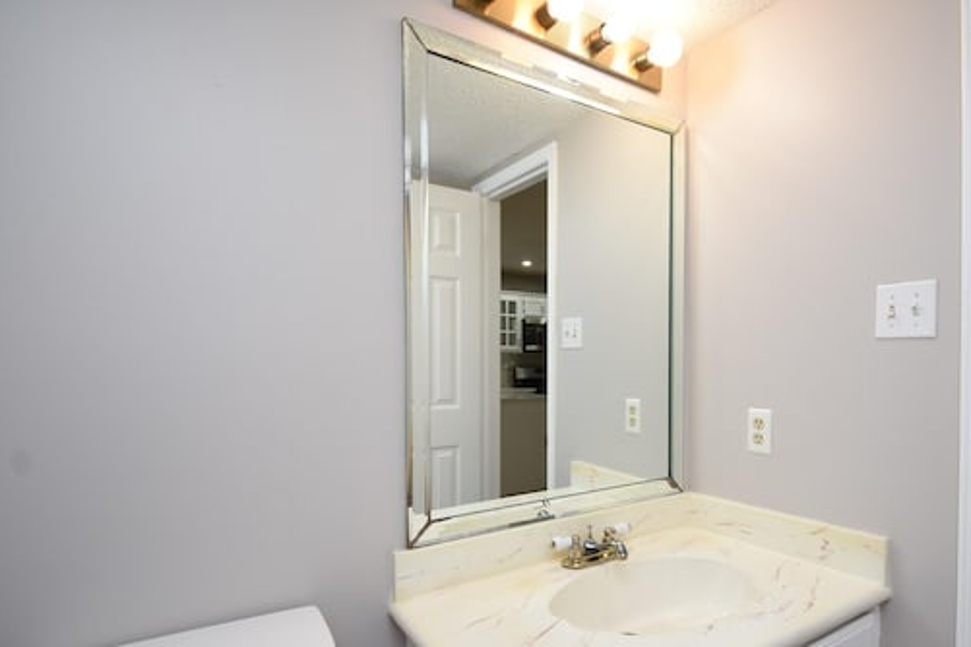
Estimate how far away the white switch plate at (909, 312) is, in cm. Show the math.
Edges: (875, 308), (936, 308)
Real size ≈ 12.9 cm
Size in pixels = 936 − 875 = 61 px
Focal length ≈ 540 px
Distance = focal length × real size ÷ size in pixels = 540 × 12.9 ÷ 61 = 114.2 cm
